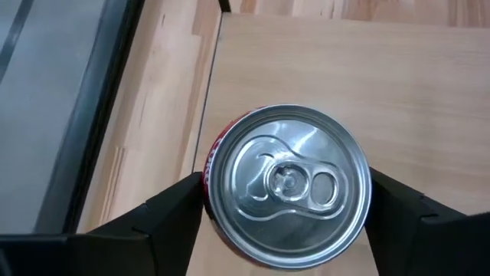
Compute the x-y correction (gripper frame, no approach) needed to point the gripper at the can at (286,180).
0.00 m right and 0.01 m up in the tool frame.

